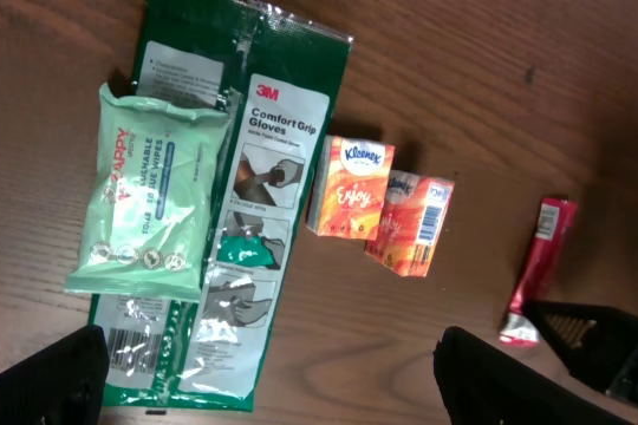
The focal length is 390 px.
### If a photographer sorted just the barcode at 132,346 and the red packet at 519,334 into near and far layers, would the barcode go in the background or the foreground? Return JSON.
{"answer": "the foreground"}

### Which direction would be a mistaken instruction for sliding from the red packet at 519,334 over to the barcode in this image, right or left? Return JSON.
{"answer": "right"}

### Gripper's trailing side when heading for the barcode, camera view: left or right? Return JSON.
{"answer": "right"}

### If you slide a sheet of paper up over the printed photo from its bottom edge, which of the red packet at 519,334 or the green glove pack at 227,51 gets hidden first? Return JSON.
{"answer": "the red packet"}

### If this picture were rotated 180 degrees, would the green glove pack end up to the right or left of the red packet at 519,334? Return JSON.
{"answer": "right"}

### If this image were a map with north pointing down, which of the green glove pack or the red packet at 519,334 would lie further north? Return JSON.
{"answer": "the red packet"}

